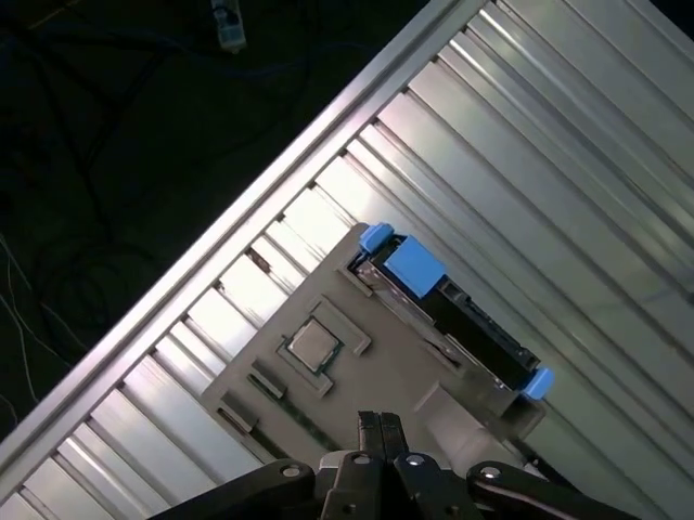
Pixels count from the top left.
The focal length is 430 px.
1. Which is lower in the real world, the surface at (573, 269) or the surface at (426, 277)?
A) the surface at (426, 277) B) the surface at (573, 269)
B
